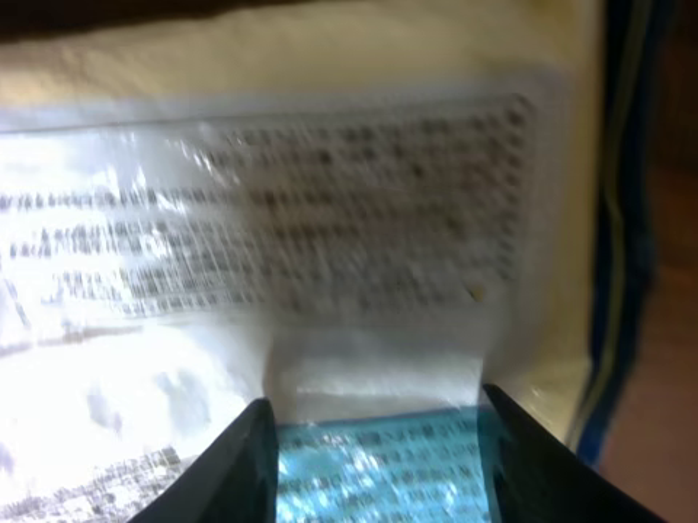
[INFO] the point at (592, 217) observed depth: 10 cm
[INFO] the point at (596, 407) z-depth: 12 cm
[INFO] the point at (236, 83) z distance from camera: 9 cm
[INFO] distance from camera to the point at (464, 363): 11 cm
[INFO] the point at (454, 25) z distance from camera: 9 cm
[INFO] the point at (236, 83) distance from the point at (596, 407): 11 cm
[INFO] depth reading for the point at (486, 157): 10 cm
